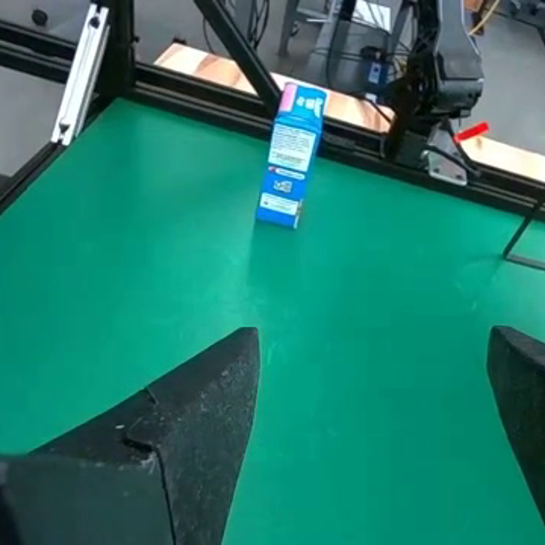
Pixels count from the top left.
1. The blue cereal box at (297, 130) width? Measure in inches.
1.5 inches
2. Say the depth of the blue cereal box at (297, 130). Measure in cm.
42.9 centimeters
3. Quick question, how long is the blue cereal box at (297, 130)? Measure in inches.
5.3 inches
